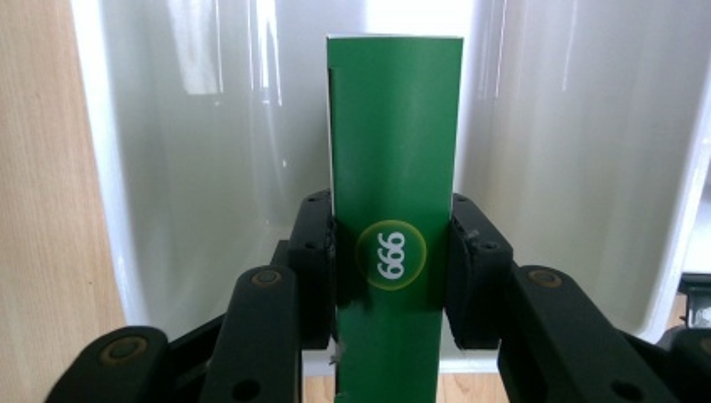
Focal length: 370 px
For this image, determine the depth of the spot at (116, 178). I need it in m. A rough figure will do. 0.10 metres.
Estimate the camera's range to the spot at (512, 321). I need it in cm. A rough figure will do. 7 centimetres.
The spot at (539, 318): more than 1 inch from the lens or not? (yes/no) Yes.
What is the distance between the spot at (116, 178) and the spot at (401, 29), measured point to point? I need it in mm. 172 millimetres.
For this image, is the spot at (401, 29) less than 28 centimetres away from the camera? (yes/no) Yes.
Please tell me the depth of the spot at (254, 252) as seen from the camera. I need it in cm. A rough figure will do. 25 centimetres.
